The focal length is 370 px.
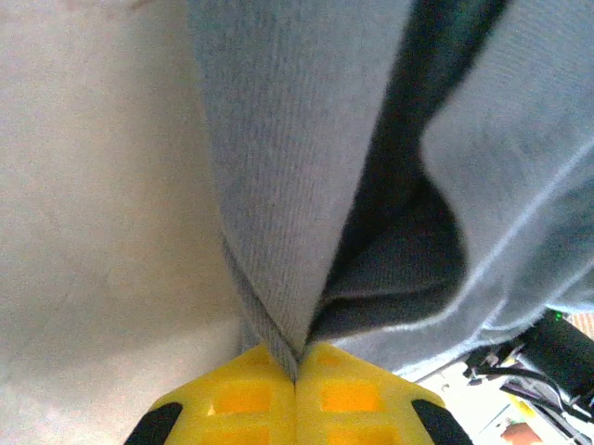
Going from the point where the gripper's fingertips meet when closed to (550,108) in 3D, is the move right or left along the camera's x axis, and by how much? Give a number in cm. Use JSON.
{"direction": "right", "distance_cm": 5.7}

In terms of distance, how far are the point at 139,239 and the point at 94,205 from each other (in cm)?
1.2

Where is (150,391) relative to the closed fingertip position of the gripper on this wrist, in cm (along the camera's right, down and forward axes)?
(-4.0, 1.2, 0.8)

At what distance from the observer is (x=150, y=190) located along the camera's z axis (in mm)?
65

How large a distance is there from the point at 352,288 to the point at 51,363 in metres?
0.068

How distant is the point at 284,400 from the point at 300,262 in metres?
0.025

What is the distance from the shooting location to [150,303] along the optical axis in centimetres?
8.1

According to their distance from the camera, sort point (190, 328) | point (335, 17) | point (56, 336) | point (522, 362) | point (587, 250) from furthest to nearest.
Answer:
point (522, 362), point (587, 250), point (190, 328), point (56, 336), point (335, 17)

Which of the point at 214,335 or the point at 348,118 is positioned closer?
the point at 348,118

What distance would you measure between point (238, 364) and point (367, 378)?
0.087 feet

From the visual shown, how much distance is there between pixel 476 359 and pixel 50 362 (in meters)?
0.360

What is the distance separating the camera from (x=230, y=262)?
0.075 meters

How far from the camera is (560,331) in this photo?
1.130 feet

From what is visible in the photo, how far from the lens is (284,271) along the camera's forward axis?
7.2 centimetres

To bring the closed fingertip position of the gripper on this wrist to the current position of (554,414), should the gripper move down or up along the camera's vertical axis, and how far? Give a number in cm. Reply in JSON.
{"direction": "down", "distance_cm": 14.7}

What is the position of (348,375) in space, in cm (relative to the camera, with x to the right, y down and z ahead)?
(1.1, 3.0, 7.2)

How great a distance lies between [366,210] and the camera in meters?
0.091

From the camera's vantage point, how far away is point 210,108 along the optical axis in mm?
58

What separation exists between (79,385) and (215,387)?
0.128 ft

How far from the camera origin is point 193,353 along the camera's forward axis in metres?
0.100

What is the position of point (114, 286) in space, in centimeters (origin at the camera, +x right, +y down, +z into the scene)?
(-3.6, 1.3, 7.3)

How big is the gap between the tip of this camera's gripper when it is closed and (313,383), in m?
0.025

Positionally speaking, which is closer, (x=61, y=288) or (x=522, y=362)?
(x=61, y=288)

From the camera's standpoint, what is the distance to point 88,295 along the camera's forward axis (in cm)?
7.1

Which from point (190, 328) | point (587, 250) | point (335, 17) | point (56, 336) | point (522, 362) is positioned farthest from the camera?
point (522, 362)

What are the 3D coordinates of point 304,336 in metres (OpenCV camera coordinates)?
(0.003, 0.025, 0.080)
